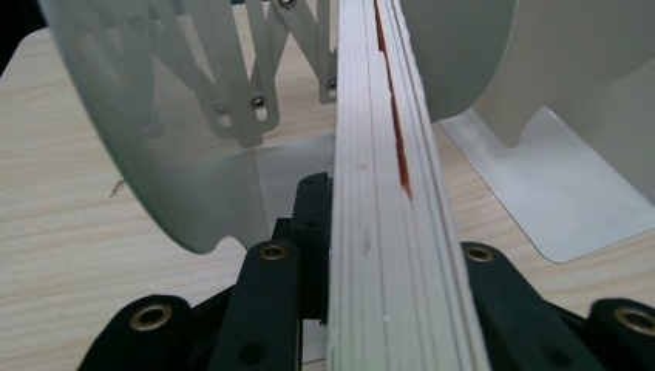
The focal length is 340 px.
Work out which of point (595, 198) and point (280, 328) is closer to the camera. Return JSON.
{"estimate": "point (280, 328)"}
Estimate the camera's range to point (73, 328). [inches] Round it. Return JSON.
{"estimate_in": 6}
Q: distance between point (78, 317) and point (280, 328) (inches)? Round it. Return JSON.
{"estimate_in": 7}
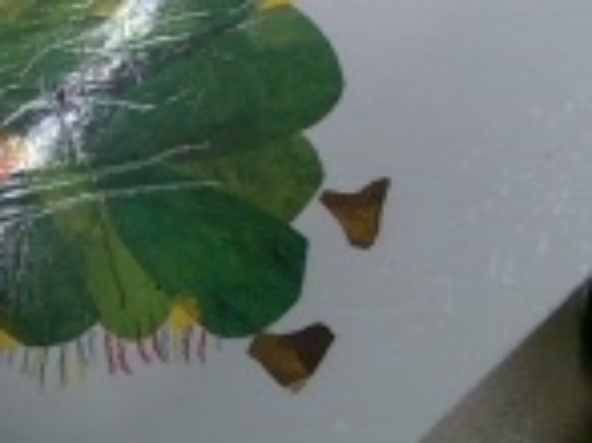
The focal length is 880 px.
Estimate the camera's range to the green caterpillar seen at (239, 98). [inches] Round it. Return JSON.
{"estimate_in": 3}
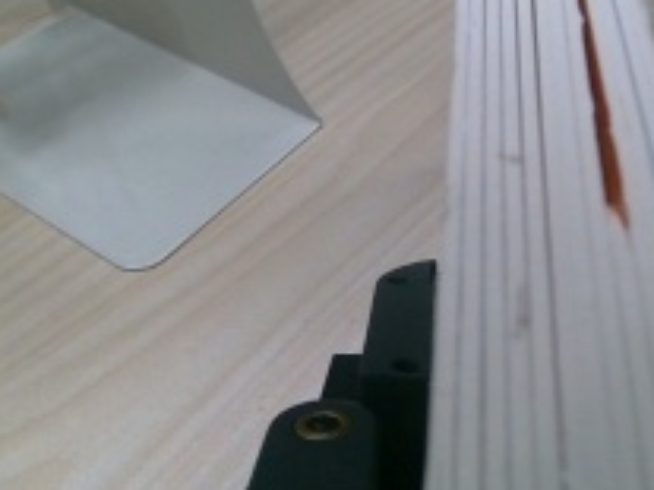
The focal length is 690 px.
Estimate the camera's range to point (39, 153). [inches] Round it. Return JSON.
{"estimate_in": 10}
